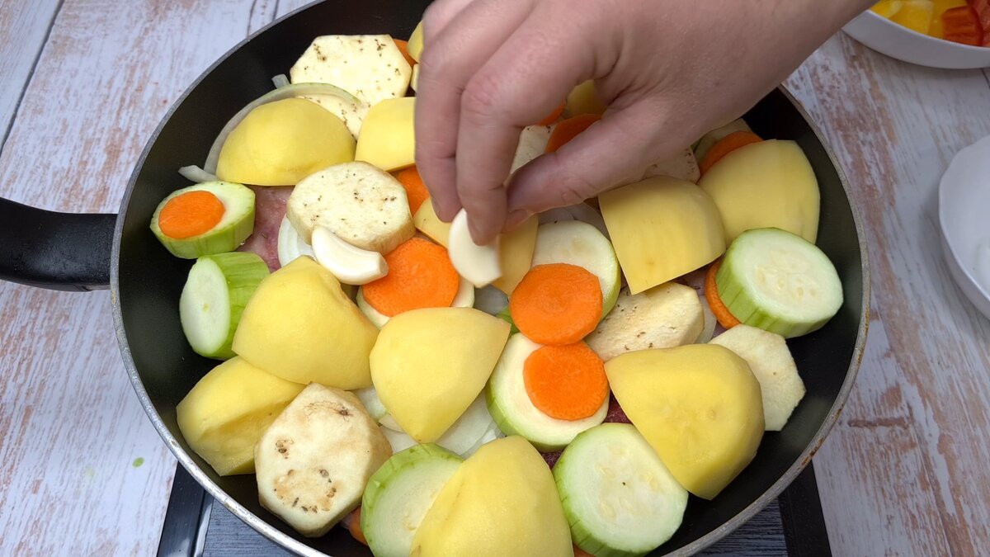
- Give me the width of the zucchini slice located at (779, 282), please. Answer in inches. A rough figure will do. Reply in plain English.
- Close to 2 inches.
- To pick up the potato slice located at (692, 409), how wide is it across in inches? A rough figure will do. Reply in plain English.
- The potato slice located at (692, 409): about 2 inches.
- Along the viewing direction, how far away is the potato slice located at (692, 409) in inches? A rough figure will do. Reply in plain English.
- Estimated at 12 inches.
